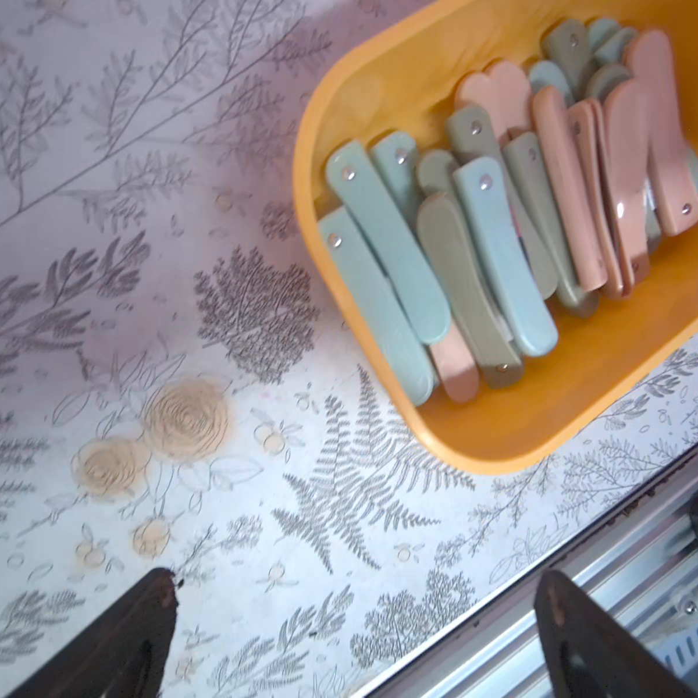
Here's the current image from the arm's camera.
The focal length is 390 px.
how far sideways is the storage box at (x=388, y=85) from the tool tip
(Unit: cm) Format: JSON Use signs: + is right.
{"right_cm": 1.0}
Is the gripper going to be short of the storage box even after moving 30 cm in the direction it points? Format: JSON
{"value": false}
In the camera on the hand, the storage box is how much up or down from the gripper center line, in cm? Format: JSON Positive means up.
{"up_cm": 11.1}
